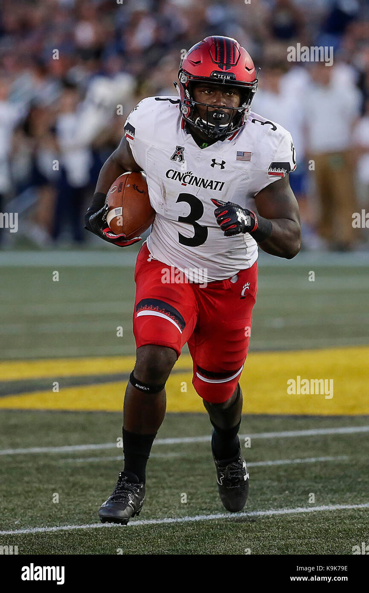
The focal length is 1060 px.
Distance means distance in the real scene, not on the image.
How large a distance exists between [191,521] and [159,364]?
2.26ft

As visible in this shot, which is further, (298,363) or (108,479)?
(298,363)

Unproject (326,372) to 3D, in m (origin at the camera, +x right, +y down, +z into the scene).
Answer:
(1.02, 0.54, 7.61)

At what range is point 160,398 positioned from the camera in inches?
167

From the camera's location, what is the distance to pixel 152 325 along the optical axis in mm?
4238

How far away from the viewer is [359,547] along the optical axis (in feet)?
12.8

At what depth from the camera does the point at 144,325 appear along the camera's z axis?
4.26m

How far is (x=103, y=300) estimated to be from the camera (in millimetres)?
11805

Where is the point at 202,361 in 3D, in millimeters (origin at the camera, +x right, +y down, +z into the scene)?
(80, 283, 4629)

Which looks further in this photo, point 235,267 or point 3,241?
point 3,241

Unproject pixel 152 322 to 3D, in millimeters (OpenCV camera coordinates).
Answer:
(-130, 103, 4258)

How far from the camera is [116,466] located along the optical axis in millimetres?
5297

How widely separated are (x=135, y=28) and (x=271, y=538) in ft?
53.6

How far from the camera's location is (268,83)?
15930 mm

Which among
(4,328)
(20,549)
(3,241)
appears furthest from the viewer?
(3,241)

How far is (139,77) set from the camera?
55.6 feet

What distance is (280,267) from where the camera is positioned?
15172 millimetres

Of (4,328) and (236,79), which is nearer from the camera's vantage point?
(236,79)

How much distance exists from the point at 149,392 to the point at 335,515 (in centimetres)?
94

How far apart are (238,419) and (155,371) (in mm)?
874

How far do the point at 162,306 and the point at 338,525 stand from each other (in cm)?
112

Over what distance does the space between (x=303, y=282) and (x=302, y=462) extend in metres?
8.27

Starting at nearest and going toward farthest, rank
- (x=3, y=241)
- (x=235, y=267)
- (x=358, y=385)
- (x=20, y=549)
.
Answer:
1. (x=20, y=549)
2. (x=235, y=267)
3. (x=358, y=385)
4. (x=3, y=241)
